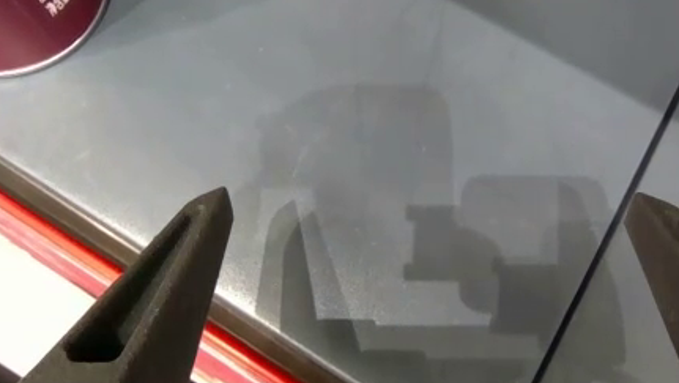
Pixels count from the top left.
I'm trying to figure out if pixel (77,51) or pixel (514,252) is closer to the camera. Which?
Pixel (514,252).
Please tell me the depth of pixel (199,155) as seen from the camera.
18.1cm.
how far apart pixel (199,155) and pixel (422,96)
8.0cm.
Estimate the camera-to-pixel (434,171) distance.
17.3cm.
